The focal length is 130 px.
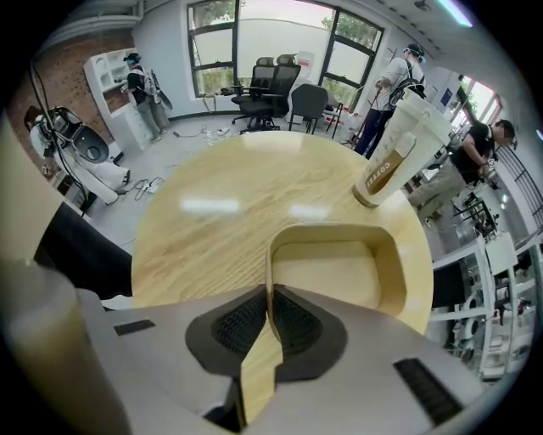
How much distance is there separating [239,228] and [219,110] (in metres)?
3.146

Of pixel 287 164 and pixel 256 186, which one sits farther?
pixel 287 164

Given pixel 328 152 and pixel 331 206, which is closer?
pixel 331 206

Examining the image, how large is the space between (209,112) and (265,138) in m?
3.014

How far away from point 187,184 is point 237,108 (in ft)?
9.726

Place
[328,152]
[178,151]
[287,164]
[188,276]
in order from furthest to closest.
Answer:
[178,151]
[328,152]
[287,164]
[188,276]

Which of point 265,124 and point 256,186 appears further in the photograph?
point 265,124

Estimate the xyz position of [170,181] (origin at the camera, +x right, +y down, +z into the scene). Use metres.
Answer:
(-0.187, -0.073, 0.198)

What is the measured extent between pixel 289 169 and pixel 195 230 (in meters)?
0.188

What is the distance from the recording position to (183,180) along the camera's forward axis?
7.88 inches

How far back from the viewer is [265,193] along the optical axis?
0.642 feet

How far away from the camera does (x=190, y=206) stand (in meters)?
0.174

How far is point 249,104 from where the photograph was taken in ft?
4.175

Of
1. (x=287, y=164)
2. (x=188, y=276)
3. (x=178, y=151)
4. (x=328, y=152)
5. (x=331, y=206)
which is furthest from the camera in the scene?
(x=178, y=151)

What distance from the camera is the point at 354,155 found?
291mm

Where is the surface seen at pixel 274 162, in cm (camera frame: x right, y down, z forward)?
(0.8, -11.2, 23.5)

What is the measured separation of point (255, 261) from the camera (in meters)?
0.145

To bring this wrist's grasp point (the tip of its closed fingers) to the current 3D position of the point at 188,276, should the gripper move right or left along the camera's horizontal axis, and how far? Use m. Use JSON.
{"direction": "left", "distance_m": 0.088}

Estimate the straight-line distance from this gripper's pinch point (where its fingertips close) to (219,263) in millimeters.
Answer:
62

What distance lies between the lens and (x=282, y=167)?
0.230m

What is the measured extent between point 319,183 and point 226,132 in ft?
6.893

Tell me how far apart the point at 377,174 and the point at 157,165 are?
209.4 cm

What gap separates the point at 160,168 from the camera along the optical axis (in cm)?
124.8

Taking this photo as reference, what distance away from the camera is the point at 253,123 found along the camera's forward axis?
183.2cm

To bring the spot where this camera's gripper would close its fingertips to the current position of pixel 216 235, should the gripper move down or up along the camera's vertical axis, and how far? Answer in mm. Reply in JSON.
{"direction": "up", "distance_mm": 34}

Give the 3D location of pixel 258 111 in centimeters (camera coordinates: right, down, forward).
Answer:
(-13.6, -124.0, 120.0)

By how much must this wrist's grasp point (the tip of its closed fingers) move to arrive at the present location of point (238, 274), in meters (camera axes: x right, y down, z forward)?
(-0.028, 0.008, 0.030)
